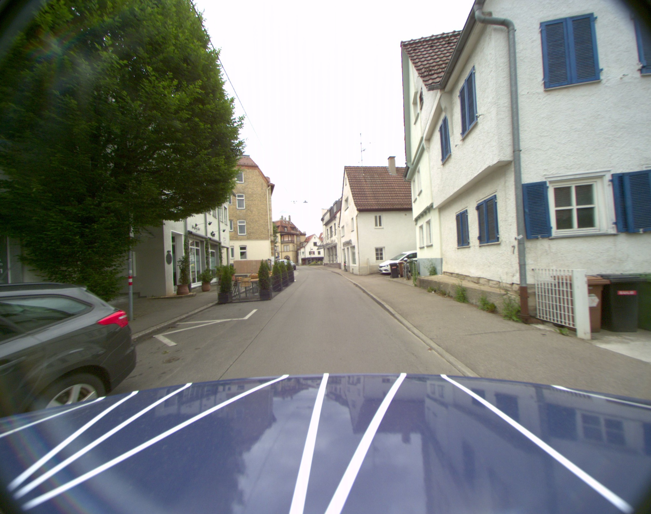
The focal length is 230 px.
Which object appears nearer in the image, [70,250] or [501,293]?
[501,293]

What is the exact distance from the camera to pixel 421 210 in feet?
37.6

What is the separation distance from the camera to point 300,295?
33.2 ft

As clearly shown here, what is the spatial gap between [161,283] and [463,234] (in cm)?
1133

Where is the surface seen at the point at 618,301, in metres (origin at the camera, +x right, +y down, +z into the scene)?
(4.60, 0.66, 3.60)

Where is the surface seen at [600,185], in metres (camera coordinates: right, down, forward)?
(4.92, -1.33, 4.11)

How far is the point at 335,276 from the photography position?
1999cm

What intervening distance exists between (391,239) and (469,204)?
11392mm

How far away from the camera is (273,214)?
101 feet

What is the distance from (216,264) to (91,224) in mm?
12163

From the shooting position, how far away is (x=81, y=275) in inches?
210

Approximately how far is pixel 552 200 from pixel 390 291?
5.96 metres

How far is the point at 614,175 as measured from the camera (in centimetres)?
406

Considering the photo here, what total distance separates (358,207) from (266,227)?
16.6 meters

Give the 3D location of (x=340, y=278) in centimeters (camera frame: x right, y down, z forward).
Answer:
(105, 148, 1809)

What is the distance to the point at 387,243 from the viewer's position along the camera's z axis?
17731mm

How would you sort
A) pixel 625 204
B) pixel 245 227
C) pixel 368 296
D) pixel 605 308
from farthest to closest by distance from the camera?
pixel 245 227, pixel 368 296, pixel 625 204, pixel 605 308

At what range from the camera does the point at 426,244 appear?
1128cm

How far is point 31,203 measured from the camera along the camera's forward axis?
440 cm

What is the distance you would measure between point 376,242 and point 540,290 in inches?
536

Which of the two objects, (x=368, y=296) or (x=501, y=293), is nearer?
(x=501, y=293)

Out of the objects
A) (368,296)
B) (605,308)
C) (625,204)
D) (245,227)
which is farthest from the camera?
(245,227)

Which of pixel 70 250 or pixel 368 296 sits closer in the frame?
pixel 70 250
